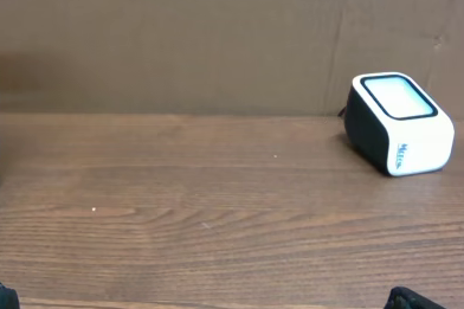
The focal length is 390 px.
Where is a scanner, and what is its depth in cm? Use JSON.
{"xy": [399, 141], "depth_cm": 43.3}
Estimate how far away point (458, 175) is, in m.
0.46
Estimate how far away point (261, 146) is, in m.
0.53
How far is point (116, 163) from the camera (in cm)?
48.7
